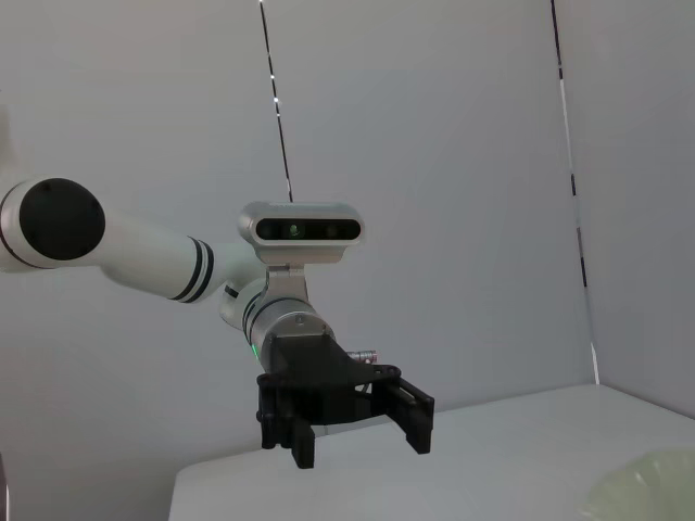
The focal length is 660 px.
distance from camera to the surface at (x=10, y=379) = 83.6 cm
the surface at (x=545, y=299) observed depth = 95.7 cm
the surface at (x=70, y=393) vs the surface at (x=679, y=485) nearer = The surface at (x=679, y=485)
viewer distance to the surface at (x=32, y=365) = 84.1 cm
